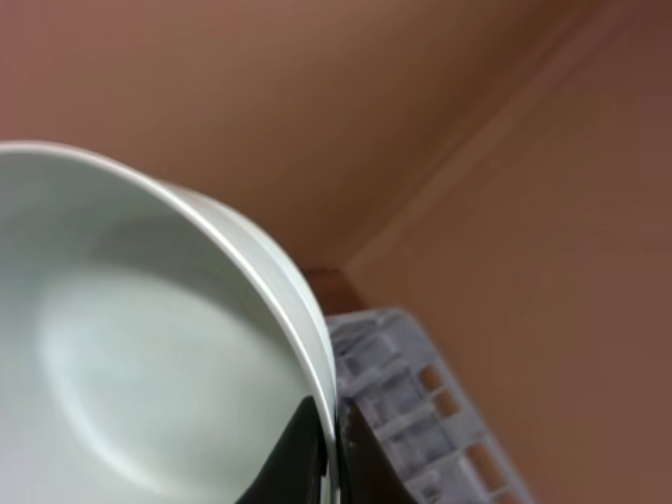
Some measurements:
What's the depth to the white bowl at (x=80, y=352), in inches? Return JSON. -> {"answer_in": 5.3}
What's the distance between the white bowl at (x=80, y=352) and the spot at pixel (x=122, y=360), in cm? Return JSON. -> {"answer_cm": 1.3}
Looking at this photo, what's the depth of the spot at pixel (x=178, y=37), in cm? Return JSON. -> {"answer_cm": 25.8}
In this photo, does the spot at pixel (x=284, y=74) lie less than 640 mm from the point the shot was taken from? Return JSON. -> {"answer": true}
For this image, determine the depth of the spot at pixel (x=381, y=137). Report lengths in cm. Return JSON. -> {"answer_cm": 45.0}
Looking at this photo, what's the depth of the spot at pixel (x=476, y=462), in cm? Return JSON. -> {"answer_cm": 48.8}
